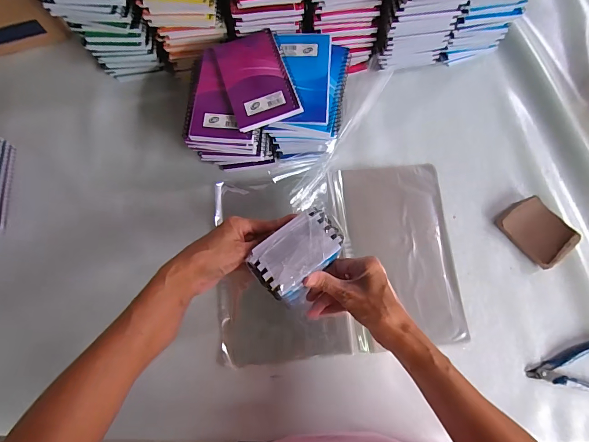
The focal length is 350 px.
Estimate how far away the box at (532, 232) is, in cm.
48.3
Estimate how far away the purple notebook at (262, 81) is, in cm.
45.0
